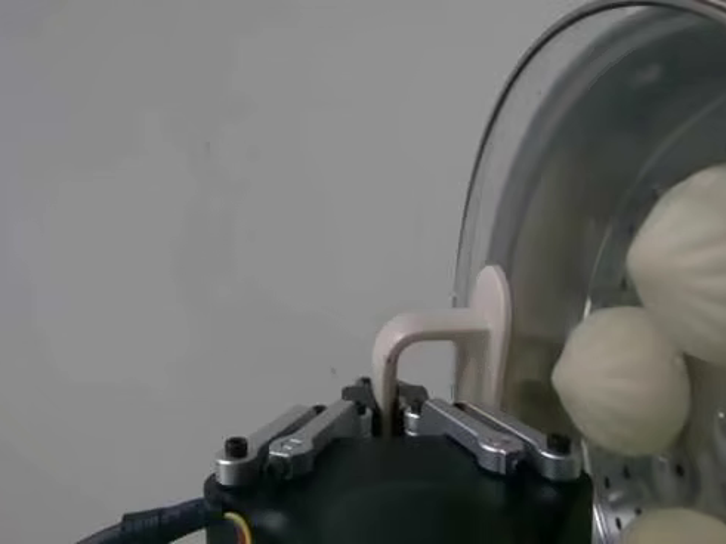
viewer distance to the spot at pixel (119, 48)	19.2in
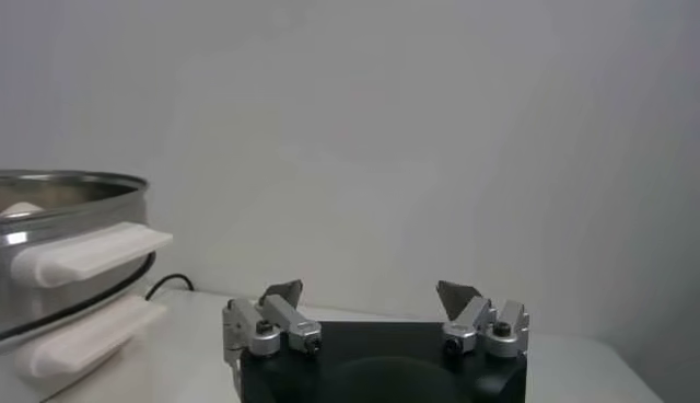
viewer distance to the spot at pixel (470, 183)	20.8in
